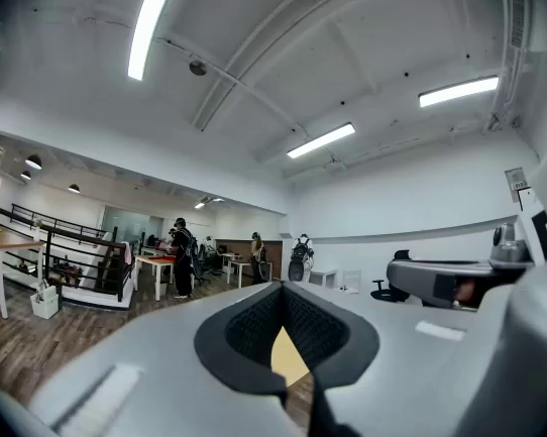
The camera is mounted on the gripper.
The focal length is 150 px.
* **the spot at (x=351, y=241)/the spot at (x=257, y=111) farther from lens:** the spot at (x=351, y=241)
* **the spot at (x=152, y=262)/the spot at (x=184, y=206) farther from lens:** the spot at (x=184, y=206)
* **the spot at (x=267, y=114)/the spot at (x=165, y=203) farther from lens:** the spot at (x=165, y=203)
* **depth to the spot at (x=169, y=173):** 2.40m
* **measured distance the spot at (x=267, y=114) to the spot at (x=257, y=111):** 0.20m
